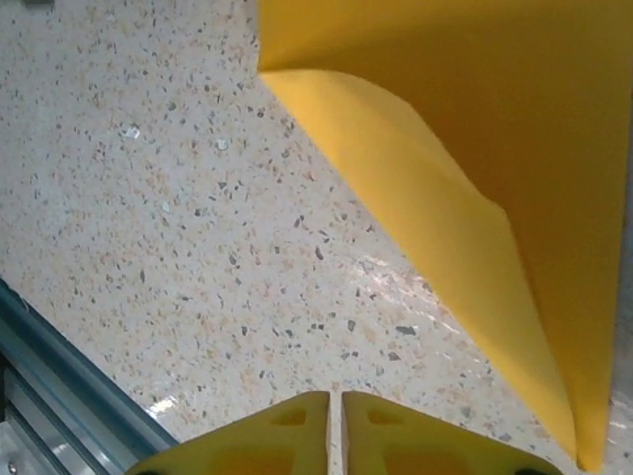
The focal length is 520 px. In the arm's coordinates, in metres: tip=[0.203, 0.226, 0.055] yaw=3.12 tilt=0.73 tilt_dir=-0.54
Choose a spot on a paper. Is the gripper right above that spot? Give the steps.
Paper: at (497, 38)
Spot straight below the gripper: (449, 344)
Error right in the image ≈ 0.012 m
Error up in the image ≈ 0.072 m
Image right, in the arm's axes = (cos(yaw), sin(yaw)) = (cos(3.12), sin(3.12)) = (-1.000, 0.022)
Image up, in the arm's axes = (-sin(yaw), cos(yaw)) = (-0.022, -1.000)
Move = error right × image right + error up × image up = 0.012 × (-1.000, 0.022) + 0.072 × (-0.022, -1.000) = (-0.014, -0.072) m
Target = tip + move = (0.203, 0.226) + (-0.014, -0.072) = (0.189, 0.154) m
Length of the move = √((-0.014)² + (-0.072)²) = 0.073 m
Lined up (within 0.02 m)? 0.073 ≥ 0.02, so no
